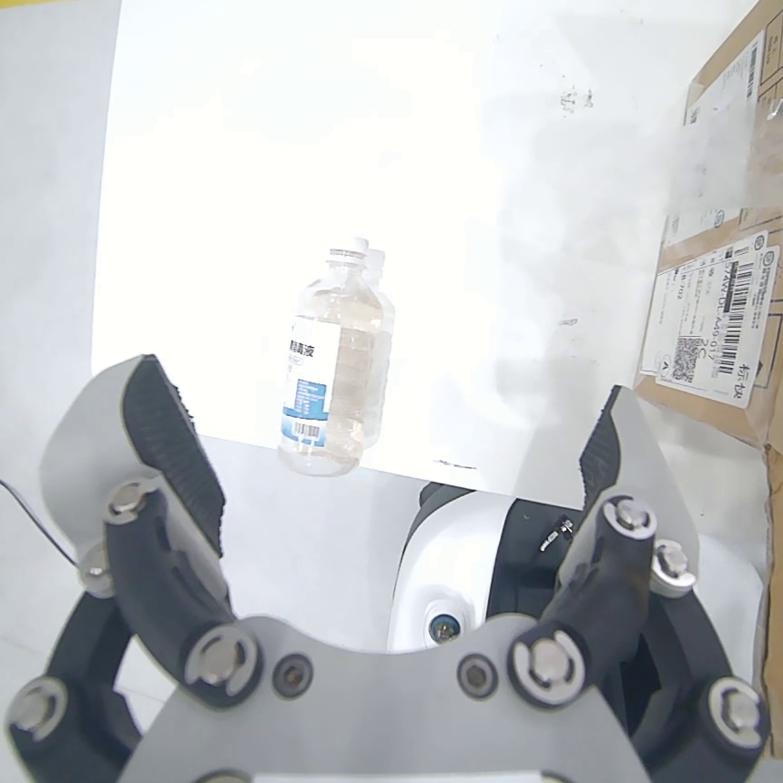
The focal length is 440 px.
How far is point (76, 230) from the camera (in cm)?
107.1
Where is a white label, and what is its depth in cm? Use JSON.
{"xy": [311, 340], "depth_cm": 31.1}
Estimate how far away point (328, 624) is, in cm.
104.7
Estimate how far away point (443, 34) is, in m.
0.333
